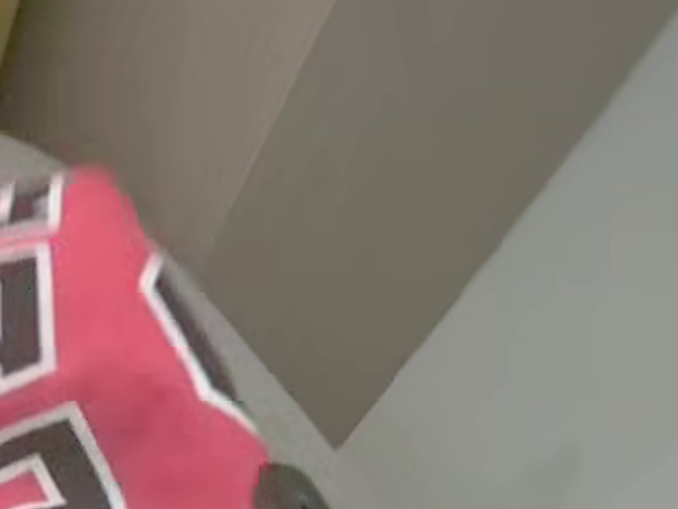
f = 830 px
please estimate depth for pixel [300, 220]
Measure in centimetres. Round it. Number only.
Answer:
44
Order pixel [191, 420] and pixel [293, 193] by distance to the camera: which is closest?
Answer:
pixel [191, 420]
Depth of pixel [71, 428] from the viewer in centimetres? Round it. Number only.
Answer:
12
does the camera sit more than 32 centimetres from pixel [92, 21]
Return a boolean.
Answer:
True
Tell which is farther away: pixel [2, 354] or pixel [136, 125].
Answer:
pixel [136, 125]
